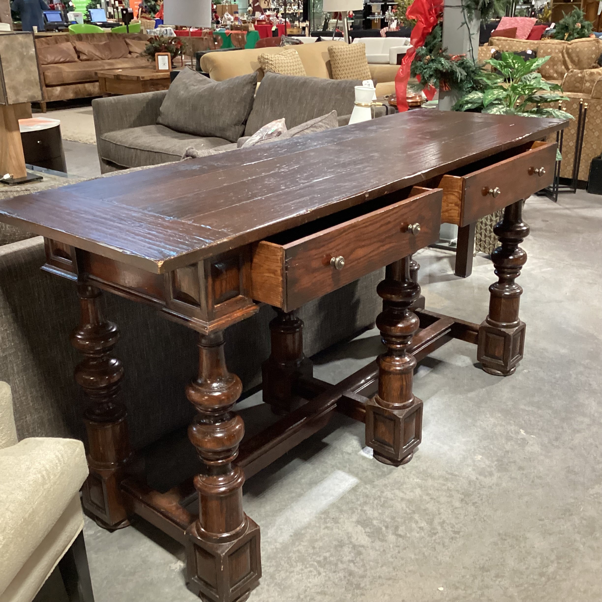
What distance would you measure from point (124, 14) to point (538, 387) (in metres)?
9.66

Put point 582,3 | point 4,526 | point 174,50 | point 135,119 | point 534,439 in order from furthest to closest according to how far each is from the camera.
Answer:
point 582,3 > point 174,50 > point 135,119 > point 534,439 > point 4,526

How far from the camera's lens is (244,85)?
13.3 ft

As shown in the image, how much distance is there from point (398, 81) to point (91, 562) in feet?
8.09

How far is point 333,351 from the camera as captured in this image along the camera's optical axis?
2420 mm

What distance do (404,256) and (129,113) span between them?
11.4 ft

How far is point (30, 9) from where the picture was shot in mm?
10000

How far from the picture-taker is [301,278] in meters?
1.16

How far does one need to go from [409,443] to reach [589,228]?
253 cm

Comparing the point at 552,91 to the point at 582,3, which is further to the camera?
the point at 582,3

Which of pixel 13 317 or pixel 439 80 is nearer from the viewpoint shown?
pixel 13 317

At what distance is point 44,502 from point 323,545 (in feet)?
2.45

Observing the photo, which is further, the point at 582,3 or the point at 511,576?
the point at 582,3

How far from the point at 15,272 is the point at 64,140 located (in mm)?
5502

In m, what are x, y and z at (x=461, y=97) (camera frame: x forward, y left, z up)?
(3.24, -0.78, 0.99)

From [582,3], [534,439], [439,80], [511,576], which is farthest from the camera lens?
[582,3]

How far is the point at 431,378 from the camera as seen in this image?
2250 mm

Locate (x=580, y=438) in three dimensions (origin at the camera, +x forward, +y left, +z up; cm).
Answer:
(190, -79, -39)

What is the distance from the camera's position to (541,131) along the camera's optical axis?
1.93 m

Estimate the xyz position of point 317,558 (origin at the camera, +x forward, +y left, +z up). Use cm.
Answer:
(147, -4, -57)

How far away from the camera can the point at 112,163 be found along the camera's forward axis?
4.36 m

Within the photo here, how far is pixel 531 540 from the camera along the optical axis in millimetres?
1515

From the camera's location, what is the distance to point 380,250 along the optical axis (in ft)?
4.41
